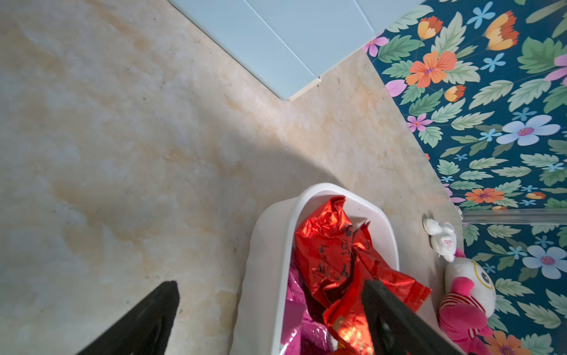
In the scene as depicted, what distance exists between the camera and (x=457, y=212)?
0.70 m

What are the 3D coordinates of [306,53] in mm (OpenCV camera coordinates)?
(25, -96, 164)

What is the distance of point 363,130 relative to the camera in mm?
338

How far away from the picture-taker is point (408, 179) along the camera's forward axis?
1.426 feet

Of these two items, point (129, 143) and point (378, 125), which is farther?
point (378, 125)

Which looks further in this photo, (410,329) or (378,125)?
(378,125)

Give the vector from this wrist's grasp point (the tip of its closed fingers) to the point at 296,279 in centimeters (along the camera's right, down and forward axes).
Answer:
(1.3, 1.6, 4.3)

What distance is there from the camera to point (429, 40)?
374 mm

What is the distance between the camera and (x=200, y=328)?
0.14 metres

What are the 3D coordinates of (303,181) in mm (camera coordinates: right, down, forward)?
(30, 4, 228)

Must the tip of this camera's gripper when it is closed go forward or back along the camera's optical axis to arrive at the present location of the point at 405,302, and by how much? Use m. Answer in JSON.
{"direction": "back", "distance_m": 0.018}

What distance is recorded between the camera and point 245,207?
0.585 ft

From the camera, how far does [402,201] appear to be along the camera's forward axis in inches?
15.65

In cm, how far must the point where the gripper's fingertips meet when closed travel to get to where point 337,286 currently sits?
6.6

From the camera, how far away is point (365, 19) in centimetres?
13.2

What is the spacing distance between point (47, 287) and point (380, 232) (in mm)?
243

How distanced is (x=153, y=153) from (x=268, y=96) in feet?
0.41

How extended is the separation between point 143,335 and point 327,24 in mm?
189

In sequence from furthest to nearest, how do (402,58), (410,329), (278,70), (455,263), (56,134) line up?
(455,263) → (402,58) → (278,70) → (56,134) → (410,329)

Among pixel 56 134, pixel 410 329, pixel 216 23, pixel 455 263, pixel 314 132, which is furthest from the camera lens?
pixel 455 263

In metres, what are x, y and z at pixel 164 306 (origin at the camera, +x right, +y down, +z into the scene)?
(-0.046, 0.049, 0.081)

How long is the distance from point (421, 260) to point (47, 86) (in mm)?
569

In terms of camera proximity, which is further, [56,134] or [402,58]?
[402,58]

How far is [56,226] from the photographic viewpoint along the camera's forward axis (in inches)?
4.21

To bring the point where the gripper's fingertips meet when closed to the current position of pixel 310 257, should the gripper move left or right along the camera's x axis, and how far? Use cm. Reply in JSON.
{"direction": "right", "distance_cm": 2.5}

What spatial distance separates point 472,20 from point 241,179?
0.47 m

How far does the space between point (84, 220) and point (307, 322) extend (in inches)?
5.94
